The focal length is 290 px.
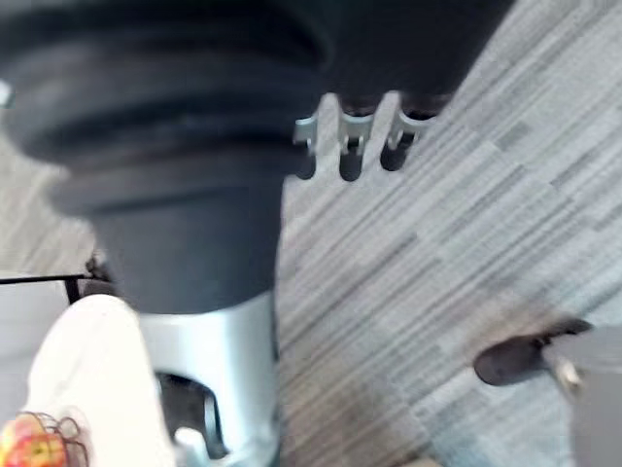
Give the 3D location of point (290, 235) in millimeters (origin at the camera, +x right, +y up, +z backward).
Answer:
(-34, 22, -740)

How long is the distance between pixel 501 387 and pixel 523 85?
53.9cm

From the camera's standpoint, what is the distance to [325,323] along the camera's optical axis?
2.118ft

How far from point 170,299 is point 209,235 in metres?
0.018

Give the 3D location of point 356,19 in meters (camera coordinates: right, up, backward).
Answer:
(0.012, 0.053, -0.068)

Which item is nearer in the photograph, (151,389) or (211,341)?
(211,341)

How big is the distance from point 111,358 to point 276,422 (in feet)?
2.100

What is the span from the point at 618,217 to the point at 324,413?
61.5 centimetres

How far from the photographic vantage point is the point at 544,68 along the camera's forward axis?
52.2cm

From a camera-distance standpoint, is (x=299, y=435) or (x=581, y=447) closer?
(x=581, y=447)

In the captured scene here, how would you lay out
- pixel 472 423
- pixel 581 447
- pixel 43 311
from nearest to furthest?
pixel 581 447 < pixel 472 423 < pixel 43 311

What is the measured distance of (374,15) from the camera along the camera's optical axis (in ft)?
0.226

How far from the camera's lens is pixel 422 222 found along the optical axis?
582mm

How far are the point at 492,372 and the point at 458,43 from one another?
1.755ft

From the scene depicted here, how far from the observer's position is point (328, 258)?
671 millimetres

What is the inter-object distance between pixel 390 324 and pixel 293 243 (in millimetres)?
296

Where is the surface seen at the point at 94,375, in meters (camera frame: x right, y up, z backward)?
(-0.428, -0.267, -0.594)

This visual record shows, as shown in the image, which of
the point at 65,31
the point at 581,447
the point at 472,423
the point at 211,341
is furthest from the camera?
the point at 472,423

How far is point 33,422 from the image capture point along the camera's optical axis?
56.5 cm

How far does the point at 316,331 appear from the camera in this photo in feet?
2.138

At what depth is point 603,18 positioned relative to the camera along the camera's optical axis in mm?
486

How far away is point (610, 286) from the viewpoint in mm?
427

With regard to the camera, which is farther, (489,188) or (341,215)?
(341,215)
